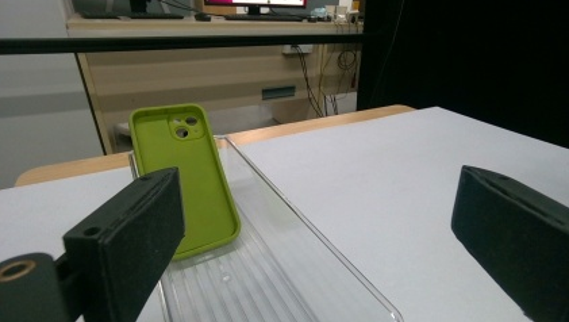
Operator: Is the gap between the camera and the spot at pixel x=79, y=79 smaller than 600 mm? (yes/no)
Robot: no
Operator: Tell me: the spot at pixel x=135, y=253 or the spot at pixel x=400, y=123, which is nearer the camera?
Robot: the spot at pixel x=135, y=253
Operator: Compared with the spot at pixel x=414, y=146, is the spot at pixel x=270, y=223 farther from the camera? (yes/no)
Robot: no
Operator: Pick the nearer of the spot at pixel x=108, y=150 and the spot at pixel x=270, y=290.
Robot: the spot at pixel x=270, y=290
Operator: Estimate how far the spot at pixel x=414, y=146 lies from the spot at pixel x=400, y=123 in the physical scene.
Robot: 108 mm
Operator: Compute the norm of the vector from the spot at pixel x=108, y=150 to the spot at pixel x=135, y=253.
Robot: 1507 mm
